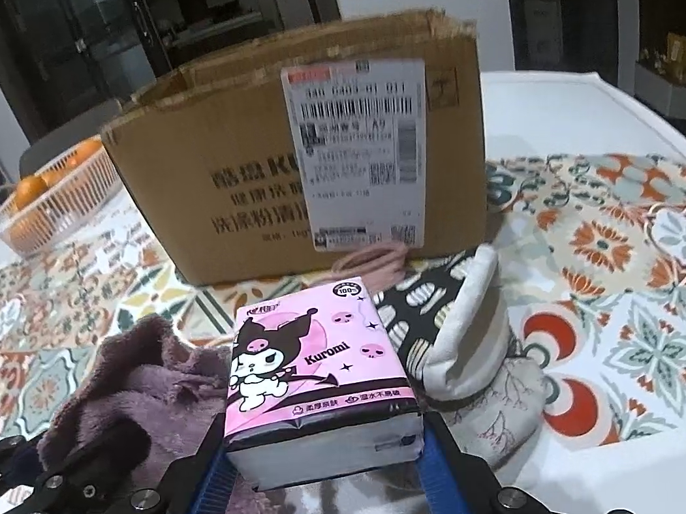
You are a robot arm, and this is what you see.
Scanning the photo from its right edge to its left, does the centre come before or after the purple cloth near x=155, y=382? before
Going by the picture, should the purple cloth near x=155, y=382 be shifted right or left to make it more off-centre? left
